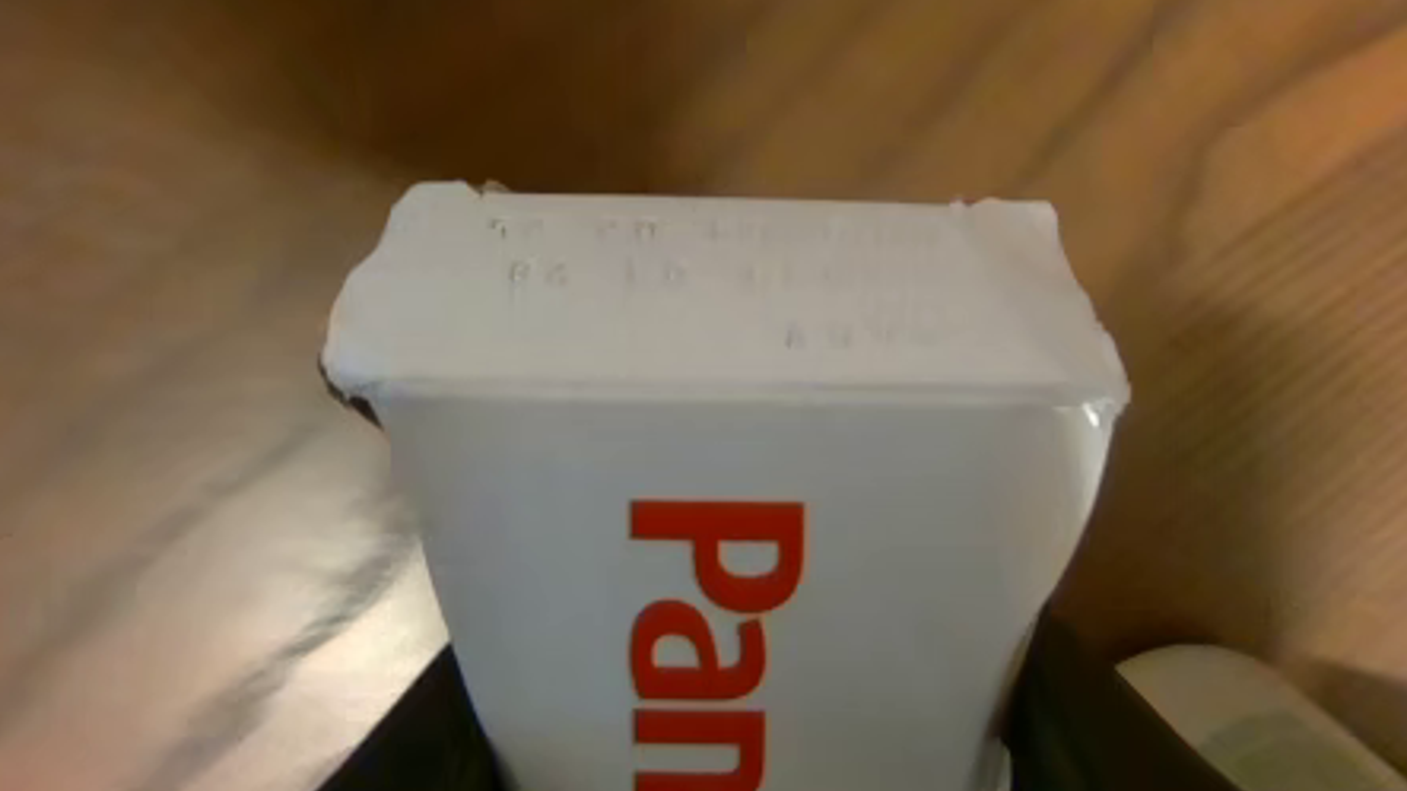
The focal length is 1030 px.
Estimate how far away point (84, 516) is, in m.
0.13
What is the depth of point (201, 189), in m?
0.13
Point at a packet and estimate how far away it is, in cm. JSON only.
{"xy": [741, 408], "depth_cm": 5.8}
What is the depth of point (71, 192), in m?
0.12
